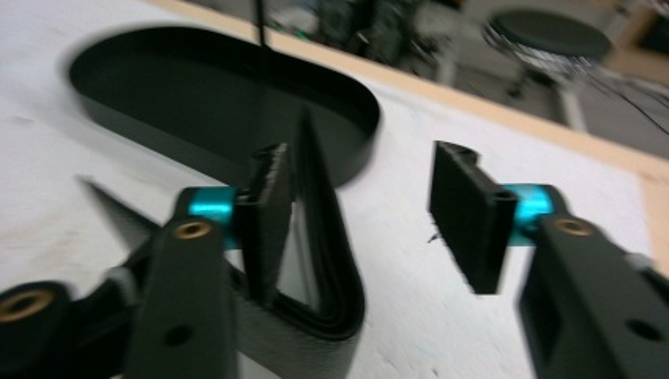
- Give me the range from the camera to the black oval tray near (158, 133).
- 254 mm
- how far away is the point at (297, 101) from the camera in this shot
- 338 mm
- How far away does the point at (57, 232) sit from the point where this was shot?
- 217 mm
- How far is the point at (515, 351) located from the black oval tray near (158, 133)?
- 275 mm
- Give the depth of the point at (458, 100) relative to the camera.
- 394 mm
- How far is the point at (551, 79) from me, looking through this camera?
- 1779 mm
